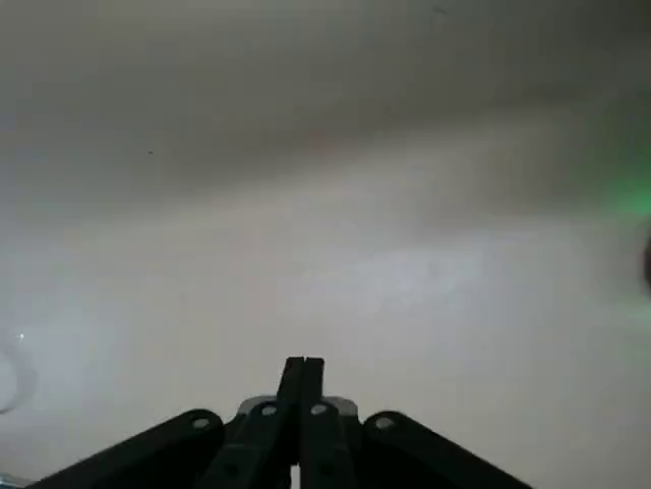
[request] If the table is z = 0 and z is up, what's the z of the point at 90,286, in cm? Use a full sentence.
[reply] The point at 90,286 is 0.0cm above the table.
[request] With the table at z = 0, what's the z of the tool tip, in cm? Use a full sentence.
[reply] The tool tip's height over the table is 35.4cm.
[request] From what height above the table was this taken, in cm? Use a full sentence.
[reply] The camera is 50.1cm above the table.
